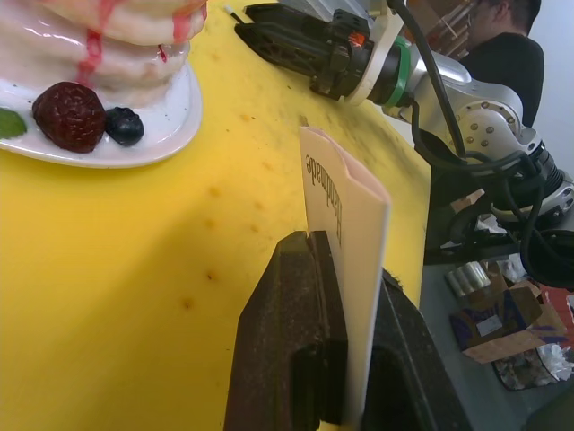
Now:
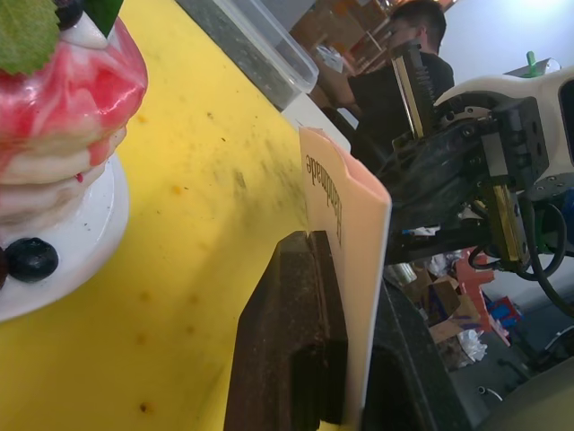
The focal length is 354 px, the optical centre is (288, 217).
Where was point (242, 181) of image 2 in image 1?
[306, 124]
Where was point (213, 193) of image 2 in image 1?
[278, 127]
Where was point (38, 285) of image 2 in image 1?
[126, 149]
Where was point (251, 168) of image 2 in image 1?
[315, 116]
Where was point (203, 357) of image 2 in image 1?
[265, 251]
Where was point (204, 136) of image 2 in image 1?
[271, 81]
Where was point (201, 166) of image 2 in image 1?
[268, 104]
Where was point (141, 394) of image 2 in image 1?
[208, 261]
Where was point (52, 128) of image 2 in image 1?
out of view
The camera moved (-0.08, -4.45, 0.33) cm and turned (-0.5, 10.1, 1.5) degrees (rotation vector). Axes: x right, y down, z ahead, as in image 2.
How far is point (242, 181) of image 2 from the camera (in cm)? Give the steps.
Match in image 1: (306, 124)
Lens distortion: small
Corrected for the turn = (306, 124) rotated by (0.5, -10.1, -1.5) degrees = (241, 120)
Parallax in y = 120 - 181 = -61 px
Pixels from centre = 120 - 217 = -97 px
Depth = (focal length · move down - pixels from centre · move ahead) / parallax = (354 · (-4.45) - (-97) · 0.33) / (-61) = (-1575.3 - (-32.01)) / (-61) = -1543.29 / (-61) = 25.3 cm
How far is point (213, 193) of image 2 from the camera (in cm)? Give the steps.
Match in image 1: (278, 127)
Lens distortion: small
Corrected for the turn = (278, 127) rotated by (0.5, -10.1, -1.5) degrees = (212, 123)
Parallax in y = 123 - 193 = -70 px
Pixels from centre = 123 - 217 = -94 px
Depth = (focal length · move down - pixels from centre · move ahead) / parallax = (354 · (-4.45) - (-94) · 0.33) / (-70) = (-1575.3 - (-31.02)) / (-70) = -1544.28 / (-70) = 22.1 cm
